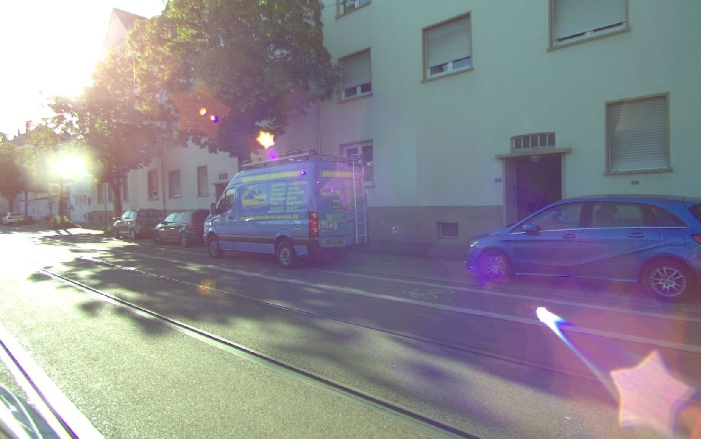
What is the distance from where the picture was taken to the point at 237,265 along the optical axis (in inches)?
435

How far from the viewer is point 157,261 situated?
1195 cm

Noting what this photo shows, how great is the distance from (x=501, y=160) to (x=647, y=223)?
17.8 ft

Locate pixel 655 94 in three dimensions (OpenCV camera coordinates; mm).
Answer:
(6810, -2712, 9178)

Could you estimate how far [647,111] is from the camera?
30.4ft

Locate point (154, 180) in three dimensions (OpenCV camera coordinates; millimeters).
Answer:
(-13329, -2603, 29011)

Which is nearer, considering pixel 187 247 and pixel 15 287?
pixel 15 287

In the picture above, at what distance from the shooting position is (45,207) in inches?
2015

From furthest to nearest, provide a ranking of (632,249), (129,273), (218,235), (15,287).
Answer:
(218,235) → (129,273) → (15,287) → (632,249)

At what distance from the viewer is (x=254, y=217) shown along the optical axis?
11.3 meters

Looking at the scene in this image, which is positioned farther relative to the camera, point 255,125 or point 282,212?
point 255,125

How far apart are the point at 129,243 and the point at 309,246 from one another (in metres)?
13.3

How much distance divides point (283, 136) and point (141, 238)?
32.4ft

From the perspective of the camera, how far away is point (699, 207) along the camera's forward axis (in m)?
6.04

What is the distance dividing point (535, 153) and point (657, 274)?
17.5 feet

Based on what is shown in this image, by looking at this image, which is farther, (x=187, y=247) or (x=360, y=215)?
(x=187, y=247)

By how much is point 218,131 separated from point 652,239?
13.2 m

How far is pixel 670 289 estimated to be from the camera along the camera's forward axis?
614 centimetres

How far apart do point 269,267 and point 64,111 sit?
1990cm

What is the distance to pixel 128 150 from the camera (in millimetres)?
22846

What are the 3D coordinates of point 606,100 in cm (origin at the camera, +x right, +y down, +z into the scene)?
(600, -270, 967)

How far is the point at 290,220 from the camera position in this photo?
10.2 metres

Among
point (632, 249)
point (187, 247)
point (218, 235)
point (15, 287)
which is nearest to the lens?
point (632, 249)
